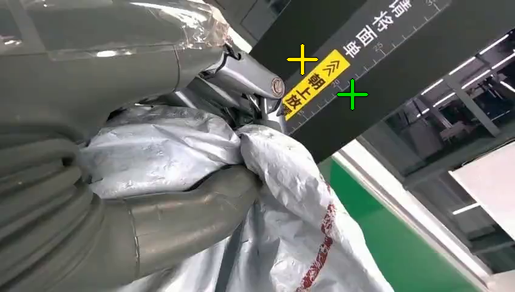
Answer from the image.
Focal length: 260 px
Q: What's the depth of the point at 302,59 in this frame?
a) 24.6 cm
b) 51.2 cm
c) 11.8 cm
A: a)
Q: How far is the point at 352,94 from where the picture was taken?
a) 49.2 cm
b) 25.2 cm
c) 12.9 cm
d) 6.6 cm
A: b)
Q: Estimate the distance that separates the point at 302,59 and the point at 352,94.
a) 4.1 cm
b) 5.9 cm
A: b)
